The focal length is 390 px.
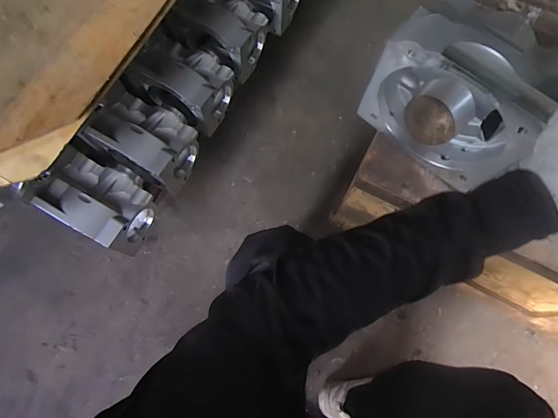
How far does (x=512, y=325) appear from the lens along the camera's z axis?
957 mm

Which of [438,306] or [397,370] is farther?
[438,306]

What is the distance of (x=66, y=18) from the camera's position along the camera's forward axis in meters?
0.585

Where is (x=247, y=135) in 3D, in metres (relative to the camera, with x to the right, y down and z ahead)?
(-0.088, -0.206, 1.094)

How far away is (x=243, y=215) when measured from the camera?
1026 mm

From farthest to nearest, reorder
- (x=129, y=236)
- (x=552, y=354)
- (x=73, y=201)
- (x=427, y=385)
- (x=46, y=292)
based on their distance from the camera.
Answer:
(x=46, y=292), (x=552, y=354), (x=129, y=236), (x=73, y=201), (x=427, y=385)

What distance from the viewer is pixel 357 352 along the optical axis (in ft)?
3.087

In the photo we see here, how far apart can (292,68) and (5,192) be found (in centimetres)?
79.0

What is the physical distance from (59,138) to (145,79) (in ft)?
0.975

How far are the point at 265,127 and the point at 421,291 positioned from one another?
2.830ft

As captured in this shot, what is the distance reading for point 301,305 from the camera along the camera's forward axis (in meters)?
0.283

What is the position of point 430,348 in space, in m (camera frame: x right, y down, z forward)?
(0.363, 0.335, 0.937)

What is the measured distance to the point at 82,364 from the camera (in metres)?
0.912

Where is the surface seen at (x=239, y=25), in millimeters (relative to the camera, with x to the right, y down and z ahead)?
(-83, -386, 816)

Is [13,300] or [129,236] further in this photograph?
[13,300]

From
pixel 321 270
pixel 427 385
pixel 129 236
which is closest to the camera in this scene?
pixel 321 270

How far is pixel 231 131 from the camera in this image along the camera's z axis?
1.088 m

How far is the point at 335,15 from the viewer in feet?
3.774

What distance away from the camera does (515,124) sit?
38.6 cm

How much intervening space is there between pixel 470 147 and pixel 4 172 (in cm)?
66.6

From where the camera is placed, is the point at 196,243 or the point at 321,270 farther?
the point at 196,243

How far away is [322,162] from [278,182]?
135 mm

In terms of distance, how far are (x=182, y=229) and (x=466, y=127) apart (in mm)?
717
